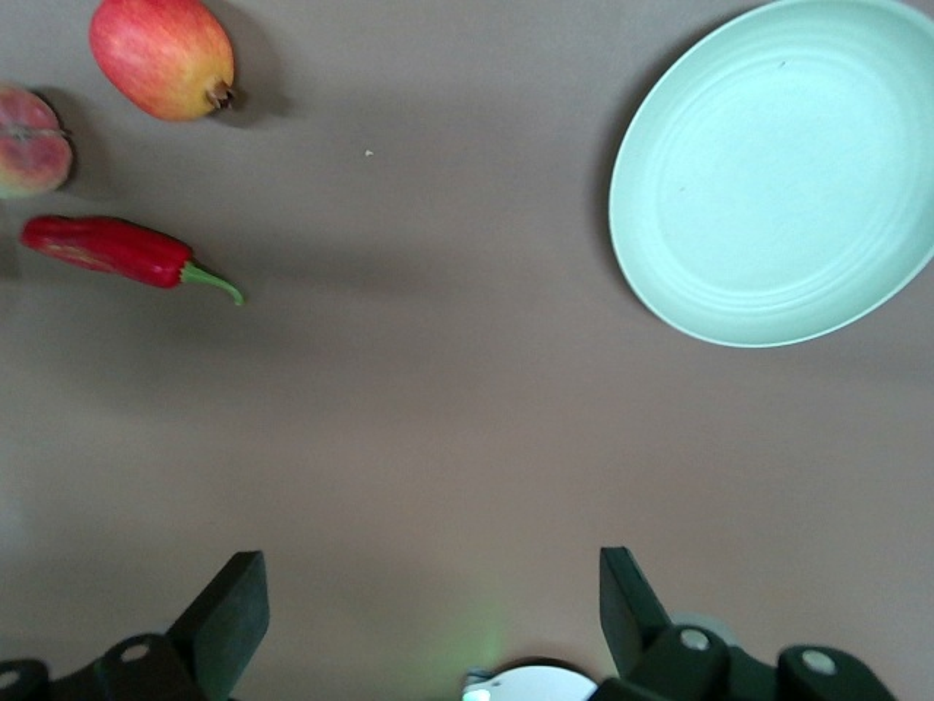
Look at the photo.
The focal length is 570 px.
Query: Splitting the image down the middle and listing items per half, on which half's list, right or left, does the apple appear?
Result: left
Query: To blur out the part of the green plate at (780, 168) for privacy, which half of the image should I blur, right or left?
Result: right
Query: Working up from the photo's lower edge, would the chili at (108, 249) be met sooner than the apple?
Result: yes
Query: If only the left half of the picture were kept, would the chili at (108, 249) be cropped out?
Result: no
